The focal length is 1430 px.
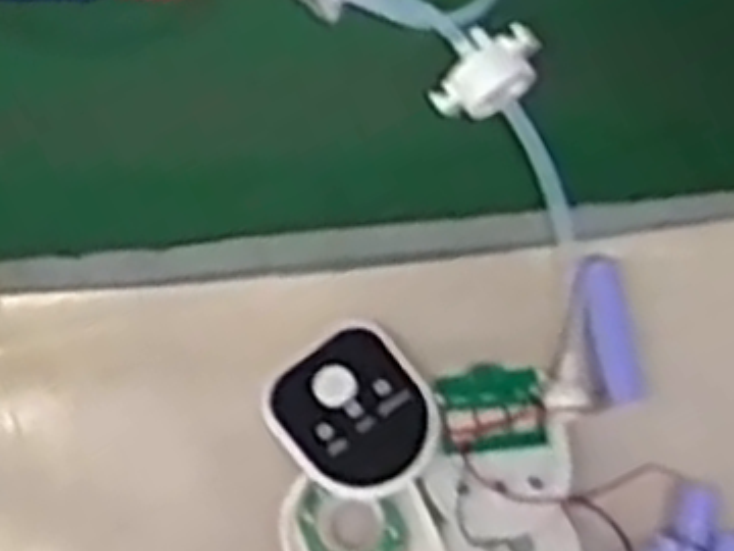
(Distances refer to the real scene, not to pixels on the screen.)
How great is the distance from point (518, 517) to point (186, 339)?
0.411 feet

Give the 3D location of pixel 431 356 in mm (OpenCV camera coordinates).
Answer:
(22, 27, 491)

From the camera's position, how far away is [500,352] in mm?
490

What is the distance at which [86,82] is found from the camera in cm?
53.1

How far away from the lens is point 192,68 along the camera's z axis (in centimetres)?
53.0

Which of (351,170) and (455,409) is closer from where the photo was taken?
(455,409)

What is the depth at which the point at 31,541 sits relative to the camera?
47.7 cm

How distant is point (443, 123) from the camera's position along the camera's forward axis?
523 millimetres

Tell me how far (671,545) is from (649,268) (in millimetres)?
96

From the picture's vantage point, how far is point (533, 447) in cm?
47.5

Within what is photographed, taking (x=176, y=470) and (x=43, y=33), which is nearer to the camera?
(x=176, y=470)

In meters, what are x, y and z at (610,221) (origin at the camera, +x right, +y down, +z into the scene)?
(0.086, -0.019, 0.506)

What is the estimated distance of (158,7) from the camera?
1.733 ft

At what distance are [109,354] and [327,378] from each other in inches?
2.95

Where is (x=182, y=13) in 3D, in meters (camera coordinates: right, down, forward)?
(-0.069, -0.098, 0.528)

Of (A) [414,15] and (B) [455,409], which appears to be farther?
(A) [414,15]

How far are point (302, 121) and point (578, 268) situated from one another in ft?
0.382

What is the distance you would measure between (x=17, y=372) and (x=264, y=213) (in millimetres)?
109

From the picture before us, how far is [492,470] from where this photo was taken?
47.1cm

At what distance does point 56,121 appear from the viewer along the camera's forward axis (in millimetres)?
531

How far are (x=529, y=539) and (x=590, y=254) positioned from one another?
101mm
